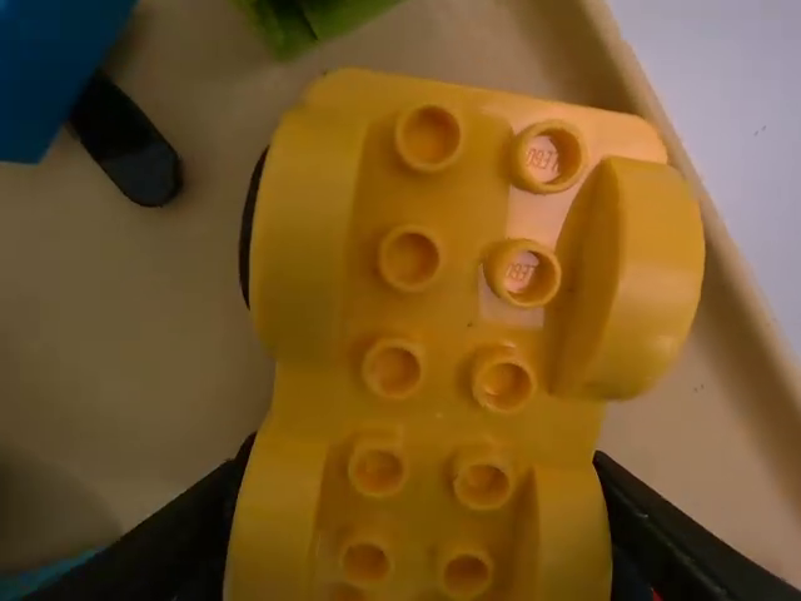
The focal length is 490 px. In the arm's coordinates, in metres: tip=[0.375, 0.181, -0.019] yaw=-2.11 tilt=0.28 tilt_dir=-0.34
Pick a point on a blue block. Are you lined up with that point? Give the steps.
Blue block: pixel (51, 69)
Where the gripper would land: (413, 482)
Error right in the image ≈ -0.050 m
Error up in the image ≈ 0.072 m
Image right, in the arm's axes = (cos(yaw), sin(yaw)) = (cos(-2.11), sin(-2.11)) = (-0.513, -0.858)
Image up, in the arm's axes = (-sin(yaw), cos(yaw)) = (0.858, -0.513)
Move = error right × image right + error up × image up = -0.050 × (-0.513, -0.858) + 0.072 × (0.858, -0.513) = (0.087, 0.006) m
Goal = tip + move = (0.375, 0.181) + (0.087, 0.006) = (0.462, 0.187) m
Distance to move = √(0.087² + 0.006²) = 0.087 m
Lined up (within 0.02 m)? 0.087 ≥ 0.02, so no
